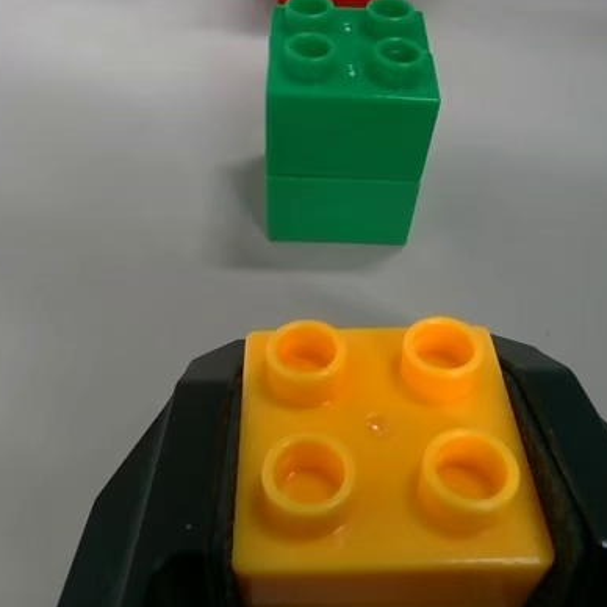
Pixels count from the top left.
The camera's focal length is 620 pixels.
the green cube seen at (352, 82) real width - 3cm
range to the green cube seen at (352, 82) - 11cm
